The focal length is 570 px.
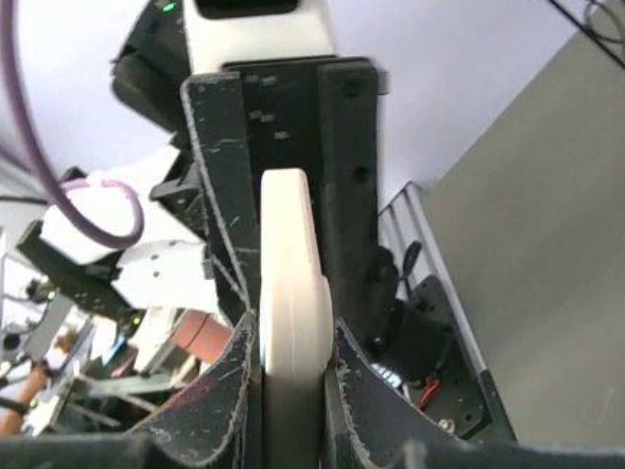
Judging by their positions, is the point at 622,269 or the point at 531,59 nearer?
the point at 622,269

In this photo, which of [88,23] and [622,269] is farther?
[88,23]

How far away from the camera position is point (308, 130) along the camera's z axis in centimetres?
21.2

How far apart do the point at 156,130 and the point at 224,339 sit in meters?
0.335

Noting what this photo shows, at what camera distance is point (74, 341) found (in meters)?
3.226

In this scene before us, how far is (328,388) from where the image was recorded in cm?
9.8

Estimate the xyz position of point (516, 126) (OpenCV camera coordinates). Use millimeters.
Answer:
(226, -120, 630)

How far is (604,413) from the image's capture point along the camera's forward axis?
358 millimetres

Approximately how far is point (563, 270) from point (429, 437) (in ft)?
1.388

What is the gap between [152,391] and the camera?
281.7 centimetres

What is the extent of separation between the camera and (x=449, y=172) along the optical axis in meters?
0.703

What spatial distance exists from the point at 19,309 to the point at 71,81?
335 millimetres

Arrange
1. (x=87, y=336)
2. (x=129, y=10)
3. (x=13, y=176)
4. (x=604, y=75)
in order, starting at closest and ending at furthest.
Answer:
(x=604, y=75) < (x=129, y=10) < (x=13, y=176) < (x=87, y=336)

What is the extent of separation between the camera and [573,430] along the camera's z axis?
370 mm

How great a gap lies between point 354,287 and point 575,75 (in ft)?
1.598

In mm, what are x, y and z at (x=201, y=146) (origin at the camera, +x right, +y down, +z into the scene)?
(-40, -31, 204)

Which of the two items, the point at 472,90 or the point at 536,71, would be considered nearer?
the point at 536,71

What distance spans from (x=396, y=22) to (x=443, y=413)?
43.6 cm

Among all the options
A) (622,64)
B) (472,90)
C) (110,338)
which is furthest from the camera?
(110,338)

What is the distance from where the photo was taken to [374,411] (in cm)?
8.5

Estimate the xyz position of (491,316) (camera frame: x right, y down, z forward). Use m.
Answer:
(0.159, 0.073, 0.499)

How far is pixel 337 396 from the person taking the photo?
9.3cm

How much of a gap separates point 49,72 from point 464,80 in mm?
501
